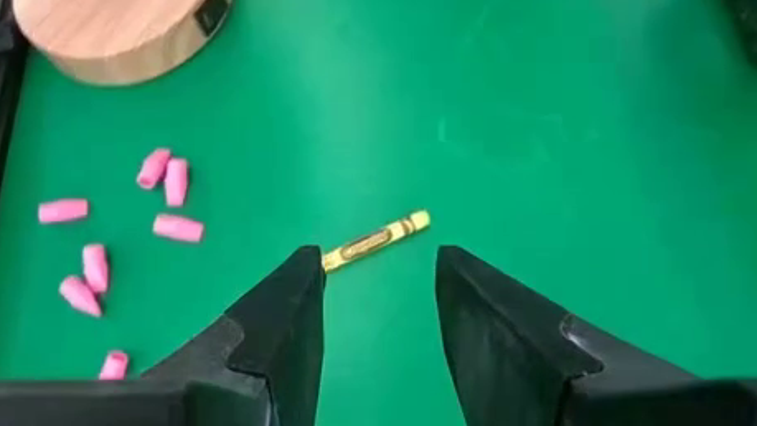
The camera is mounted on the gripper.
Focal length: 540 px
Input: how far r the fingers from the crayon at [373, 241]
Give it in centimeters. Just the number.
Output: 17.2
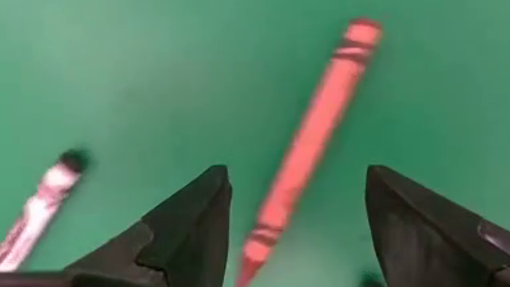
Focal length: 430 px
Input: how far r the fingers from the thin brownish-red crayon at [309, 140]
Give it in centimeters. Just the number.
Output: 3.3
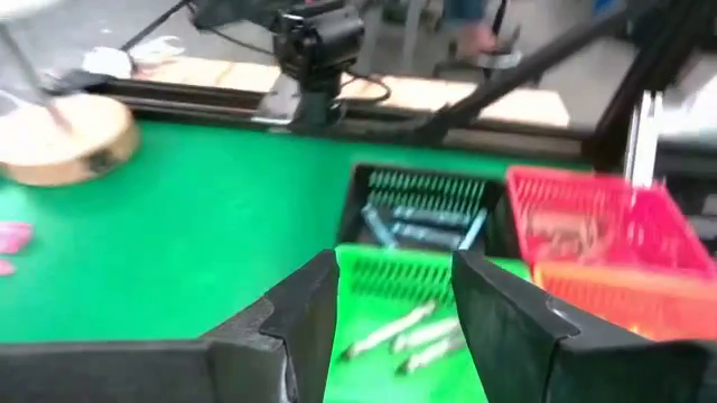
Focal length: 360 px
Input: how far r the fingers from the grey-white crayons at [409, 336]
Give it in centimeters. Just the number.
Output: 20.1
